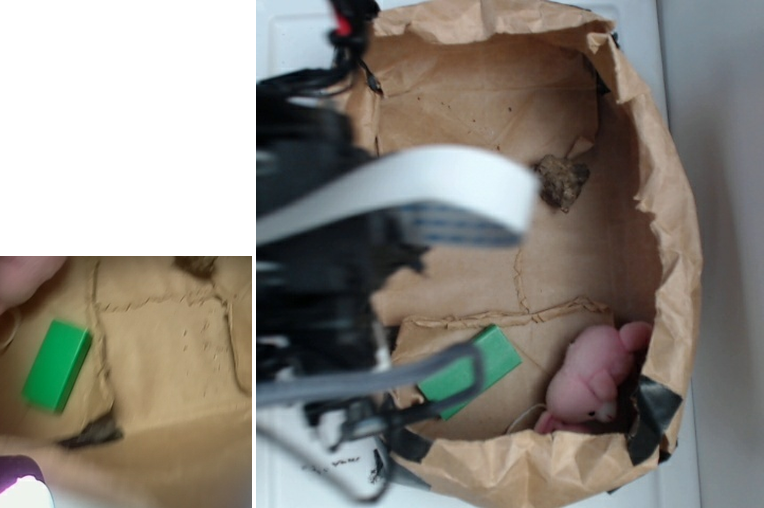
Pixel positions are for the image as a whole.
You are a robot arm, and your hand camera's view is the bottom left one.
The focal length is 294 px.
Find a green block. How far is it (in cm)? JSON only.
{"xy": [57, 365], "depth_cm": 21.4}
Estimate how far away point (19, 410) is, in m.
0.21
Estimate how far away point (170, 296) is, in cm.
23.2
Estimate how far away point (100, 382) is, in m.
0.22
